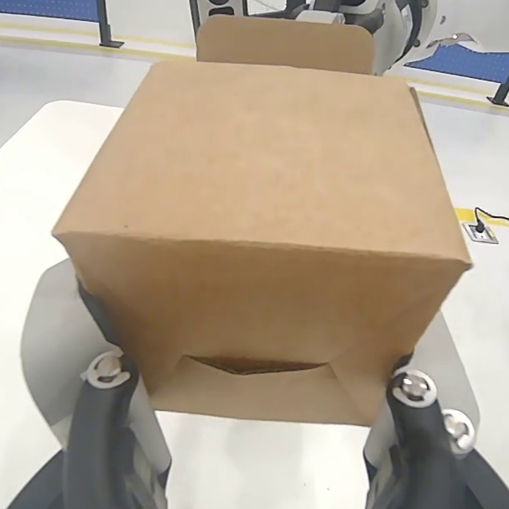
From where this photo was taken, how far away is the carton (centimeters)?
8.2
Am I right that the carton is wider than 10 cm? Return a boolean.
False
